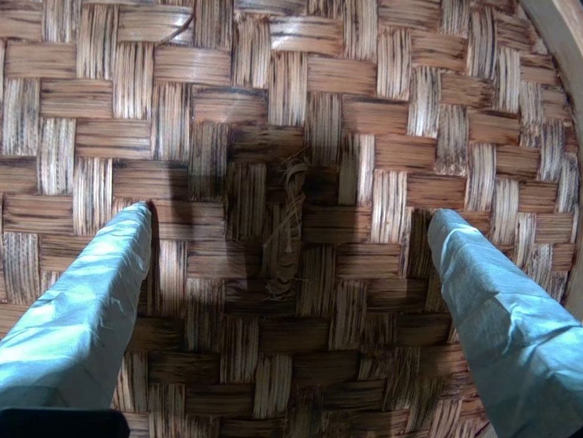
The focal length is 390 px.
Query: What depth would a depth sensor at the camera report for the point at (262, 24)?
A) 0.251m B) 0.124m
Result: B)
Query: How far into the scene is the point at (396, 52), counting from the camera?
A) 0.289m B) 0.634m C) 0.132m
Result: C)
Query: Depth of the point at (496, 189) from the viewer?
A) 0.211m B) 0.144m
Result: B)
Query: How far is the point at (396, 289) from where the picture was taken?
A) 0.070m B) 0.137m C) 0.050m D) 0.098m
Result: B)
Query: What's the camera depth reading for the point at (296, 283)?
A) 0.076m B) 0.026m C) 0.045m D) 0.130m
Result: D)
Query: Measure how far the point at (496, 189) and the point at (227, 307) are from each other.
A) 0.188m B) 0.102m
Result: B)
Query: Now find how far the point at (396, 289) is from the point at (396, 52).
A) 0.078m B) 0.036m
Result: A)
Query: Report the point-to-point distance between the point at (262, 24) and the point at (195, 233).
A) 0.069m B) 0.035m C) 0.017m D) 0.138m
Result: A)
